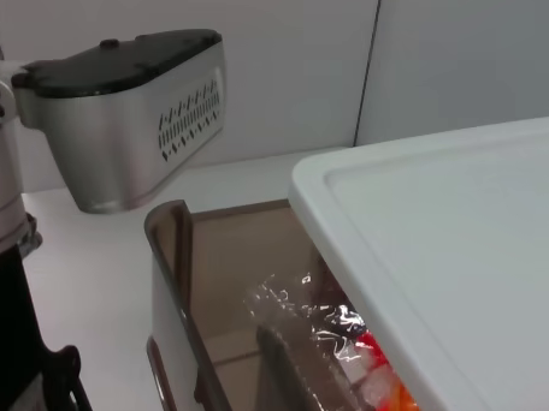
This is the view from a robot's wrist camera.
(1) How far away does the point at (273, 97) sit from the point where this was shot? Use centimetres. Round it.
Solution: 87 centimetres.
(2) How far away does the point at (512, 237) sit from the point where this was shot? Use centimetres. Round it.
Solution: 32 centimetres.
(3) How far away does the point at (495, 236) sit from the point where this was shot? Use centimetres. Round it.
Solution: 32 centimetres.
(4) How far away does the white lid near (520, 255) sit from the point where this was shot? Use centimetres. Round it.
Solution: 31 centimetres.
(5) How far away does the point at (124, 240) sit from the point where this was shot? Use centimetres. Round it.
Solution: 68 centimetres.
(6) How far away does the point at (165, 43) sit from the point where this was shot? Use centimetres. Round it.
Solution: 26 centimetres.
